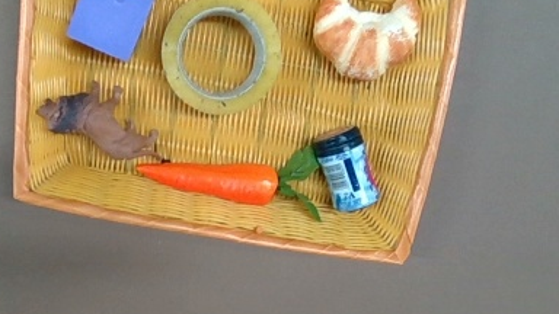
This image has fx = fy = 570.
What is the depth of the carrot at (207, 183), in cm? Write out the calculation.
True span ≈ 11.7 cm
Opposite edges: (163, 183), (278, 183)
Span in the image = 278 - 163 = 115 px
Depth = focal length × true span / span in the image = 570 × 11.7 / 115 = 58.0 cm
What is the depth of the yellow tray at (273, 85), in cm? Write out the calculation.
True span ≈ 39.5 cm
Opposite edges: (19, 35), (443, 119)
Span in the image = √((443 - 19)² + (119 - 35)²) = 432 px
Depth = focal length × true span / span in the image = 570 × 39.5 / 432 = 52.1 cm
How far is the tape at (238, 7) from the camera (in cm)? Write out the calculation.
True span ≈ 11.0 cm
Opposite edges: (162, 53), (280, 53)
Span in the image = 280 - 162 = 118 px
Depth = focal length × true span / span in the image = 570 × 11.0 / 118 = 53.1 cm
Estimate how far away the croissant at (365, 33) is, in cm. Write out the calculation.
True span ≈ 9.2 cm
Opposite edges: (315, 26), (413, 40)
Span in the image = √((413 - 315)² + (40 - 26)²) = 99 px
Depth = focal length × true span / span in the image = 570 × 9.2 / 99 = 53.0 cm
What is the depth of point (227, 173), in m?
0.573
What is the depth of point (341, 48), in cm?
53.2
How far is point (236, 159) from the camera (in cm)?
59.5
